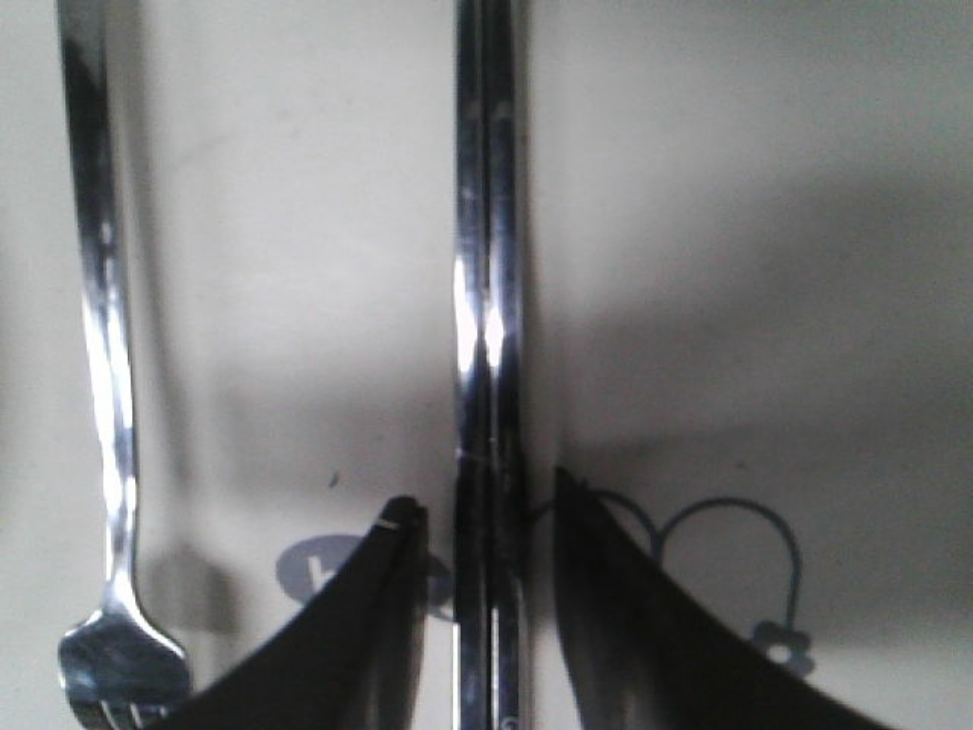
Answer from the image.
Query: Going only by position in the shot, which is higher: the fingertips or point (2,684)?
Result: The fingertips are higher in the shot.
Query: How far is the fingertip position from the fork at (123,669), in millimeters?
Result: I'd put it at 67 millimetres.
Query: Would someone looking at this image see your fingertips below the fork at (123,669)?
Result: No.
